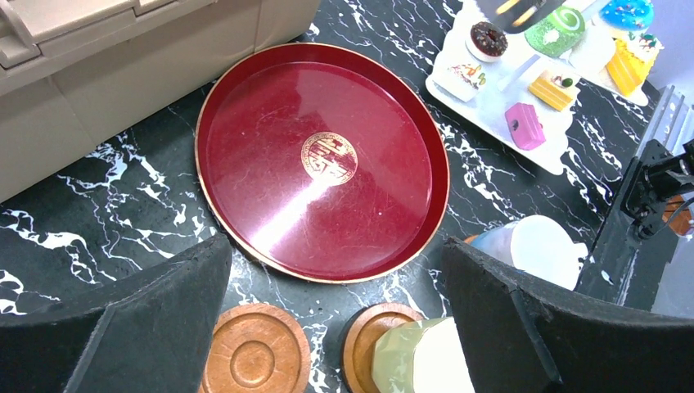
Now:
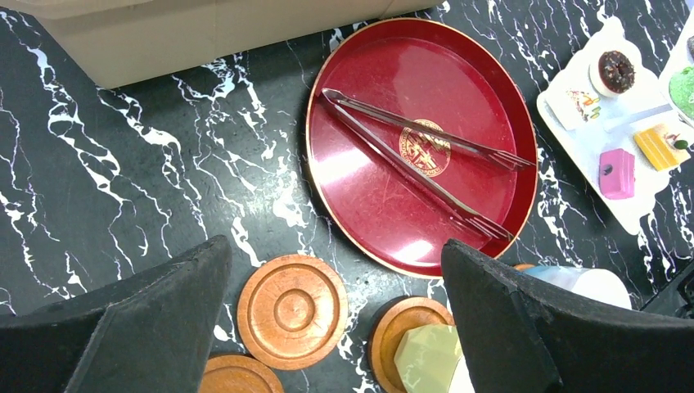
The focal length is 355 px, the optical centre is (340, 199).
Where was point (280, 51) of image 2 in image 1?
[165, 119]
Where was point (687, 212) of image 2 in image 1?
[601, 138]
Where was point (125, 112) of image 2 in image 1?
[15, 226]
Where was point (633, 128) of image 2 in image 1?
[524, 82]
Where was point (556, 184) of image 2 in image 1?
[474, 153]
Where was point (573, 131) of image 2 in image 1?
[471, 101]
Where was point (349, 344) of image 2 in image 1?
[322, 377]
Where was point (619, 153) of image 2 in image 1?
[518, 107]
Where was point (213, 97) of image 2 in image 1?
[107, 182]
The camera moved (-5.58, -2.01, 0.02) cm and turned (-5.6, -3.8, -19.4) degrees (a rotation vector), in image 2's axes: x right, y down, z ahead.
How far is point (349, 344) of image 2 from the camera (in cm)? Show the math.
In image 1: (322, 377)
Lens distortion: small
Without the rotation = (322, 377) rotated by (5.6, 3.8, 19.4) degrees = (296, 324)
Parallax in x = 296 - 349 = -53 px
Pixels from centre = 296 - 340 = -44 px
Depth = (focal length * move right - pixels from centre * move ahead) / parallax = (355 * (-5.58) - (-44) * 0.02) / (-53) = (-1980.9 - (-0.88)) / (-53) = -1980.02 / (-53) = 37.4 cm
